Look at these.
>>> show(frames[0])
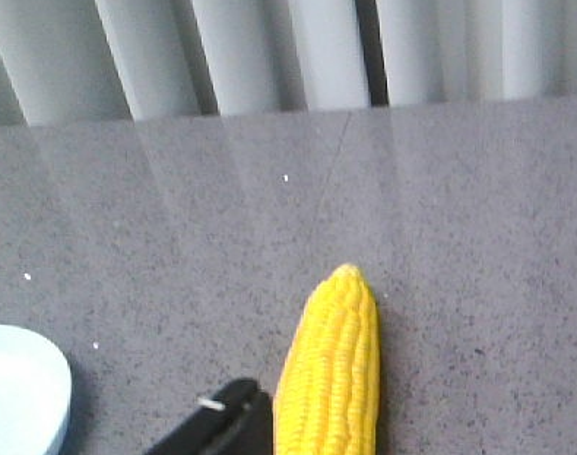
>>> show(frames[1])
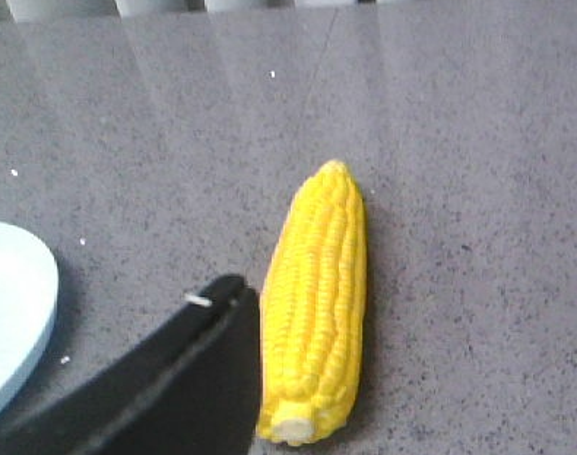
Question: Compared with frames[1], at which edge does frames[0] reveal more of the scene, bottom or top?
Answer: Top.

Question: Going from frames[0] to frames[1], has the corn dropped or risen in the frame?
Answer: Risen.

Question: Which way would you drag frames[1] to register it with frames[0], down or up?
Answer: Down.

